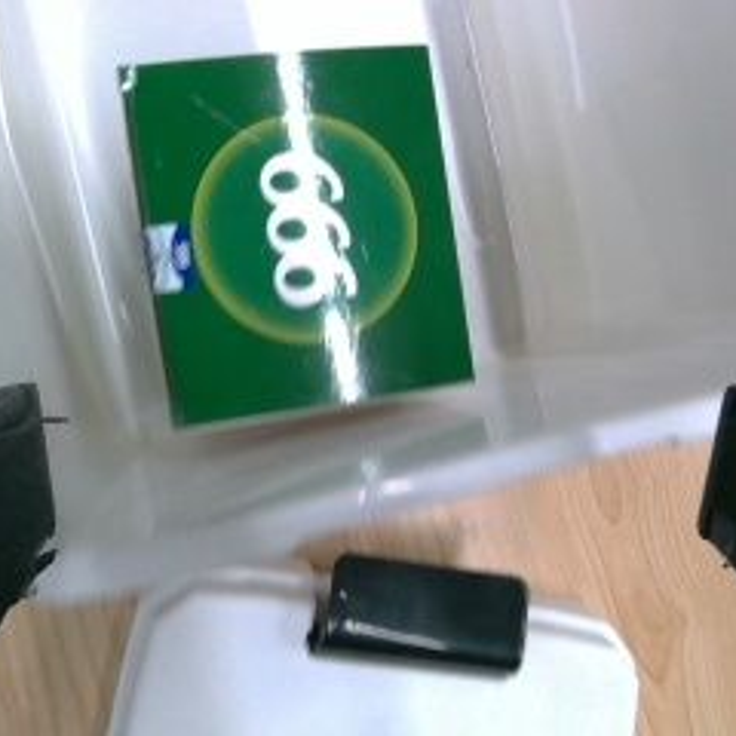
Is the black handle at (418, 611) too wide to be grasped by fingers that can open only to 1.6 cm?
Yes
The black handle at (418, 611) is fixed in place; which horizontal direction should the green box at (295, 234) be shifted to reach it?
right
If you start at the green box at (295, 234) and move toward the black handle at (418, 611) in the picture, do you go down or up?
down
